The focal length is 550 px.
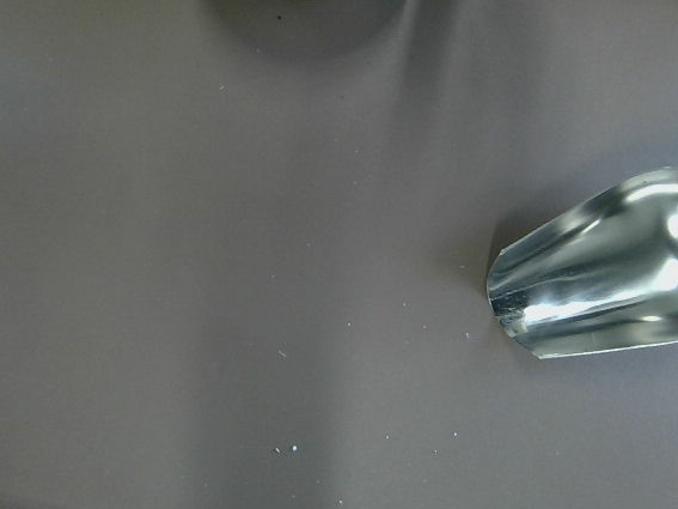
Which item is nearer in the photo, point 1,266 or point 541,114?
point 541,114

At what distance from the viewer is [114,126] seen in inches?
14.17

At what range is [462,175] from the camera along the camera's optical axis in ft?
1.137

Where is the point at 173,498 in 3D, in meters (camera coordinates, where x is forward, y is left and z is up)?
(0.359, 0.105, -0.156)

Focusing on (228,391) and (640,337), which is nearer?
(640,337)

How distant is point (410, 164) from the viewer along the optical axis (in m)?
0.349

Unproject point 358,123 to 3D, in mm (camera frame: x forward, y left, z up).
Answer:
(350, -12, 83)

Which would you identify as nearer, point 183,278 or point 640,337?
point 640,337

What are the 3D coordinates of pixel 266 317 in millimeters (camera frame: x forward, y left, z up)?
(355, 46, -40)

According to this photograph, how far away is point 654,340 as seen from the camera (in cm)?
31.8

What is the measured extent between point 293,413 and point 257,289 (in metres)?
0.082

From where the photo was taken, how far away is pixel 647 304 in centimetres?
31.6

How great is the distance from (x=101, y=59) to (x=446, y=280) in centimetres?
26.4

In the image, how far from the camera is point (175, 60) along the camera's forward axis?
1.172ft

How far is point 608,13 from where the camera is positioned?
34.0cm

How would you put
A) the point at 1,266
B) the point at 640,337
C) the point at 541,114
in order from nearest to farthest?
the point at 640,337 → the point at 541,114 → the point at 1,266

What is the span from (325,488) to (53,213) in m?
0.248

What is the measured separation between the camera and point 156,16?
1.174 feet

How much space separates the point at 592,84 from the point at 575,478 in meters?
0.247

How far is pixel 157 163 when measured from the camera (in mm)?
359

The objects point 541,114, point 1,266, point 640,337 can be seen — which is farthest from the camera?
point 1,266

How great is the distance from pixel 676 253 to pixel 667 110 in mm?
95

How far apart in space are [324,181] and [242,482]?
0.198m
